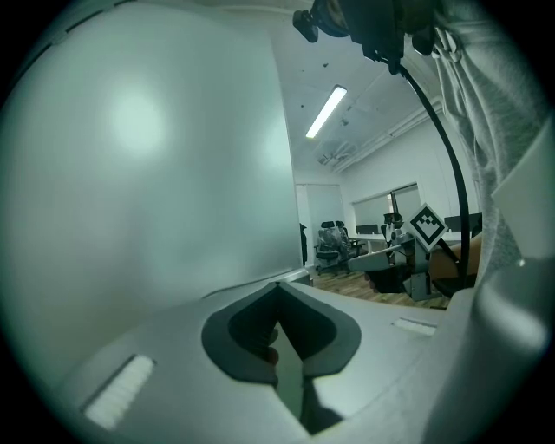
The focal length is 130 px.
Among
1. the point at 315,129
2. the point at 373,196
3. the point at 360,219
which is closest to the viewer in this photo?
the point at 315,129

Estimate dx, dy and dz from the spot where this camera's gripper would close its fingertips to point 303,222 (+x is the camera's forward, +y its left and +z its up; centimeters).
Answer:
(324.4, -68.6, -4.3)

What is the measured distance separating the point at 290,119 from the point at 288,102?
0.431 m

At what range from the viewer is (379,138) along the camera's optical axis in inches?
91.44

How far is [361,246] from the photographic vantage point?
2.520m

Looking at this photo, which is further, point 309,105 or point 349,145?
point 349,145

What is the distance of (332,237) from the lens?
2.842 meters

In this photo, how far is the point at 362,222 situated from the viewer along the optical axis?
10.578 feet

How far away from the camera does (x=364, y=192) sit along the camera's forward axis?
10.227 feet

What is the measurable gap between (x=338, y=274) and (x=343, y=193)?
7.872 ft

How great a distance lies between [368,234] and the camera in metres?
2.780

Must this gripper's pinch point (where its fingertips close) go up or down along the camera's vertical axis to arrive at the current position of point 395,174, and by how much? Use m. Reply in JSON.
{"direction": "up", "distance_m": 1.050}

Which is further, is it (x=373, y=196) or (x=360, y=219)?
(x=360, y=219)

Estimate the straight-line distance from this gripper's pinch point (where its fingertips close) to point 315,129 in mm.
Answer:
2695

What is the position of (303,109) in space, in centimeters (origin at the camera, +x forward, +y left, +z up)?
(233.0, -58.1, 238.9)

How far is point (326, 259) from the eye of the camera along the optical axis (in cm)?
267.6

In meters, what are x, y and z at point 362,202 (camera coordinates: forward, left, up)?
(3.230, -2.376, 0.453)

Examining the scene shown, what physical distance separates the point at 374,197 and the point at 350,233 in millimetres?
1179

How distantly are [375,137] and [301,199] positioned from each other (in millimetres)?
2507

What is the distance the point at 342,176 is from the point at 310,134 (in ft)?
6.879

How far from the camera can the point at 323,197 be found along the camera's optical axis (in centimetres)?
357.0

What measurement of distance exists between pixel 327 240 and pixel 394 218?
1.583 m

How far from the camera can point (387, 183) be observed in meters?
2.471

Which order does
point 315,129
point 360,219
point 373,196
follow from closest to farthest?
point 315,129
point 373,196
point 360,219

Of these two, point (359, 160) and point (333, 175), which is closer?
point (359, 160)

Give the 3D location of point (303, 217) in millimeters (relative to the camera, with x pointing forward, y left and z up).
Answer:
(3384, -723, 40)
